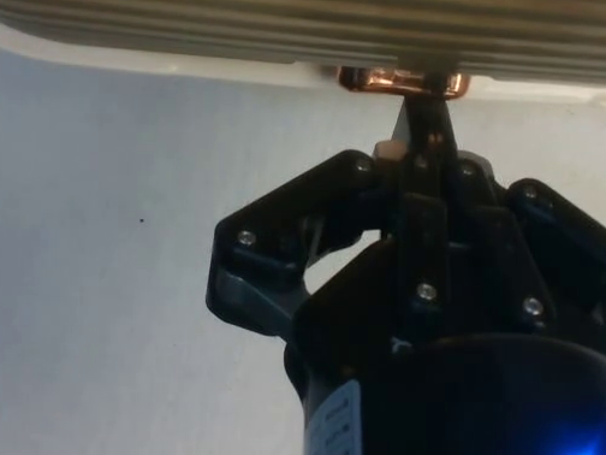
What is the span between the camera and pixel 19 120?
38.4 centimetres

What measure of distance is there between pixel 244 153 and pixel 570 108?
0.603ft

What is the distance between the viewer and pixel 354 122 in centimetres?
40.2

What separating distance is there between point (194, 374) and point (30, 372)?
9.9 cm

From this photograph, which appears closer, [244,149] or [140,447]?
[244,149]

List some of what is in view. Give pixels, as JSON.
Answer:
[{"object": "small copper handle", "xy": [402, 81]}]

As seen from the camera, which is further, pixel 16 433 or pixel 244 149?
pixel 16 433

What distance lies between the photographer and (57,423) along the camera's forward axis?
0.472 metres

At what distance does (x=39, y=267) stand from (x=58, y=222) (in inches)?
1.27

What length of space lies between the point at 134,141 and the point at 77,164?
33 mm

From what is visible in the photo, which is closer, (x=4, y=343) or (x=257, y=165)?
(x=257, y=165)

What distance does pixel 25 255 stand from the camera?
16.46 inches

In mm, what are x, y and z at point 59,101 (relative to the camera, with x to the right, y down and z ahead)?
(-125, -65, 382)

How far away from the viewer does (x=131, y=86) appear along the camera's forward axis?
0.381 meters

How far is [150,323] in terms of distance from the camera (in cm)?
44.6

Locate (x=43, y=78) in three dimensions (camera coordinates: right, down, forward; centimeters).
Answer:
(-13.1, -7.5, 37.6)

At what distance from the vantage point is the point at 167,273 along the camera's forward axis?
0.432m

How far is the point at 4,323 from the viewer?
43.6 centimetres
